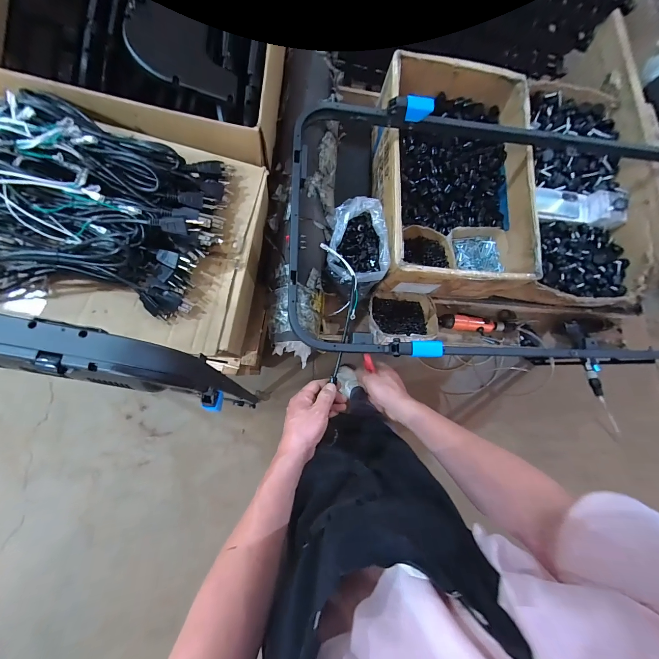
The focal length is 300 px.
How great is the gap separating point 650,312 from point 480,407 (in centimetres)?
80.3

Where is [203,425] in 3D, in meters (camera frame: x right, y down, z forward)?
(-0.588, 0.448, 1.378)

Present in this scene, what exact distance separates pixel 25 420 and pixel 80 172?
138.2cm

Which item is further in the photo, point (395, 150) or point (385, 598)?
point (395, 150)

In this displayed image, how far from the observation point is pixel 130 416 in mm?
1280

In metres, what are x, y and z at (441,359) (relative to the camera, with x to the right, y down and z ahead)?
(0.589, 0.159, 1.551)

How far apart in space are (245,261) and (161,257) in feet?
0.41

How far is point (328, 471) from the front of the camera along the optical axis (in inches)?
27.49

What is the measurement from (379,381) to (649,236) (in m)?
0.85

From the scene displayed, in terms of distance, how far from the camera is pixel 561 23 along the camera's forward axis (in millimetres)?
1430

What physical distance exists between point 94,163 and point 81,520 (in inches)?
61.04

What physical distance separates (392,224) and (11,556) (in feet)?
6.40

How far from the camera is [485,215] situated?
0.80 metres

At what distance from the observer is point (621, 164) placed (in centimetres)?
86.3

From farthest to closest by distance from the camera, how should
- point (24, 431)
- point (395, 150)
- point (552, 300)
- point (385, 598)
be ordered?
point (24, 431) → point (552, 300) → point (395, 150) → point (385, 598)

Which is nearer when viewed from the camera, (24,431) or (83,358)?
(83,358)

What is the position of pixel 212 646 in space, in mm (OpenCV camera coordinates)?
(-120, 326, 304)

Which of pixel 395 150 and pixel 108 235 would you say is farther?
pixel 395 150

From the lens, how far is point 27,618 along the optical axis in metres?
1.21

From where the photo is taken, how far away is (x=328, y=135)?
608 millimetres

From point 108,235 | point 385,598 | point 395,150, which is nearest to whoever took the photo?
point 385,598

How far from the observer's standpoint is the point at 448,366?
5.065 ft

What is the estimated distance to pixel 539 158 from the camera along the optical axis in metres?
0.87
